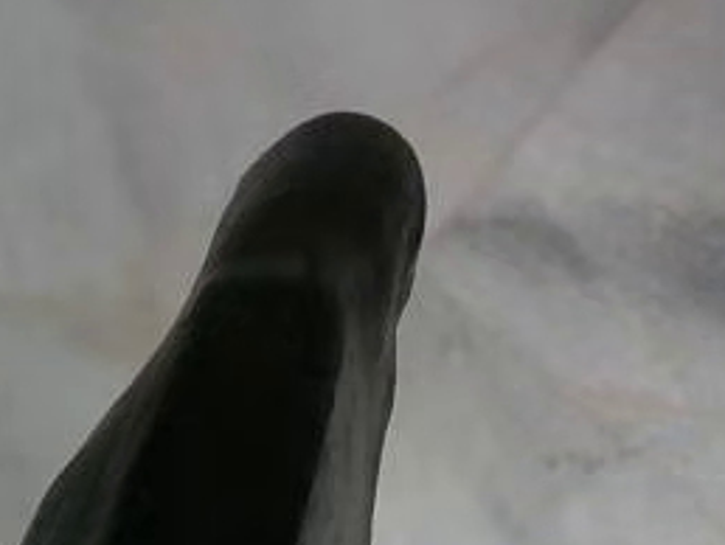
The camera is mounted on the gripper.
How far is the spot at (628, 380) from where the picture was taken, in centimetres? A rough figure will do. Just the number.
64
Next: the spot at (9, 234) or the spot at (715, 77), which is closer to the camera?
spot at (715, 77)
From where this photo was taken, how far away is the spot at (347, 144), in centimetres? A rough figure will do. Just the number.
10
depth from camera for the spot at (71, 184)
Answer in centimetres. A rough figure will do. Just the number.
73
How far would I have to move to get from the spot at (254, 71) to the spot at (628, 380) in a straight line, in centimetres? A rough figure will do. Just the number.
28
